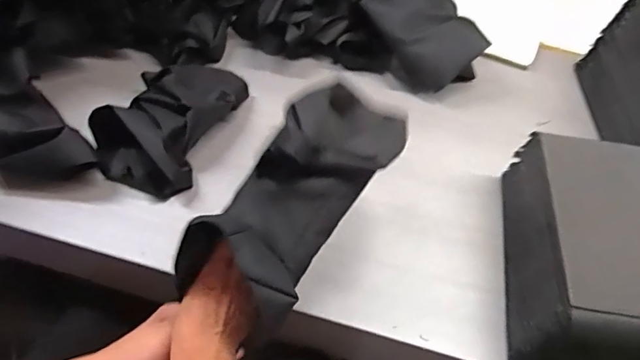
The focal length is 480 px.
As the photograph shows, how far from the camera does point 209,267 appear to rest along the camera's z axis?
0.43 metres

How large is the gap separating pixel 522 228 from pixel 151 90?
51.6cm

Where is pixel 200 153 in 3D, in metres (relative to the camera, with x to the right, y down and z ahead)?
(-0.167, -0.037, 0.670)

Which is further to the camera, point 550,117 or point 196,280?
point 550,117

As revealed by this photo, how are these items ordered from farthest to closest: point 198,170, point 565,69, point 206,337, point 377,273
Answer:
1. point 565,69
2. point 198,170
3. point 377,273
4. point 206,337

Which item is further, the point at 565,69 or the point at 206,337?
the point at 565,69

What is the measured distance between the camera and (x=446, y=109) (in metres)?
0.75

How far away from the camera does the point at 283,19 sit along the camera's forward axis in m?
0.75

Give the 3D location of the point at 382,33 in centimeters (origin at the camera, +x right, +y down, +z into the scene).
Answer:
(9.7, -22.9, 74.8)

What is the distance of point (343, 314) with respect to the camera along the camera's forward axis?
1.783 feet

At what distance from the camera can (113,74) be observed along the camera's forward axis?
76.9cm

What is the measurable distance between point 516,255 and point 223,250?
347 mm

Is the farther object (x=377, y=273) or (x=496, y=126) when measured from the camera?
(x=496, y=126)

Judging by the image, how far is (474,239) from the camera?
2.028 feet

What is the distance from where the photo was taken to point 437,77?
2.403ft

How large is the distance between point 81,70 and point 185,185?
293 mm

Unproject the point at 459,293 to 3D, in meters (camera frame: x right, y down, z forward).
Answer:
(0.167, 0.136, 0.572)

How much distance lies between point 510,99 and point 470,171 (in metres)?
0.17

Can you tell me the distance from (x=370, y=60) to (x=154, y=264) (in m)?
0.46

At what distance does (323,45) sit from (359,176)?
393 mm

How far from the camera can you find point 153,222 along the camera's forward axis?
608mm

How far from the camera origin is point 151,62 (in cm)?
79.5

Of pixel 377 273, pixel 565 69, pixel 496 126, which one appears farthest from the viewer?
pixel 565 69
